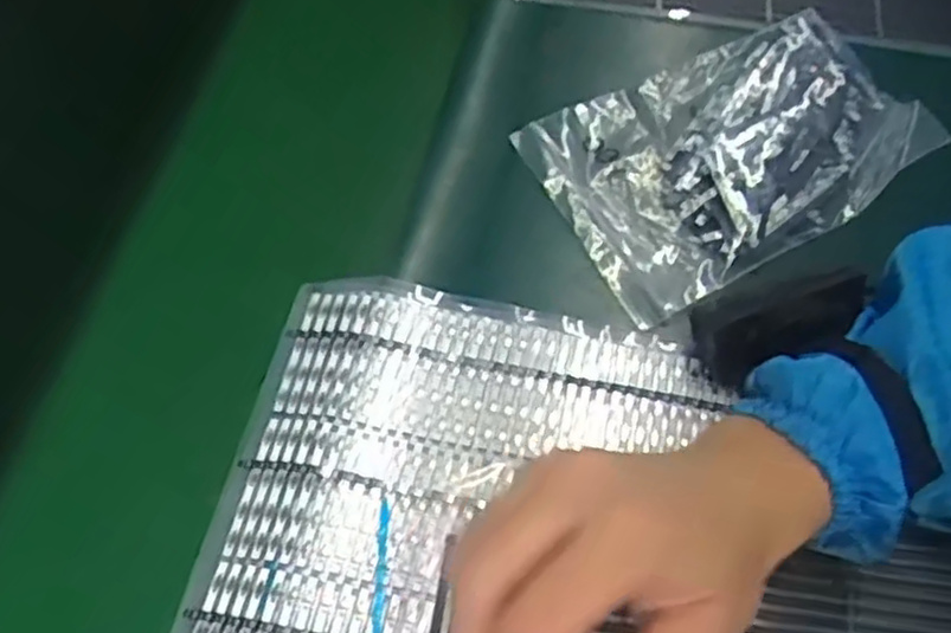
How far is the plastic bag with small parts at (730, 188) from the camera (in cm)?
42.9
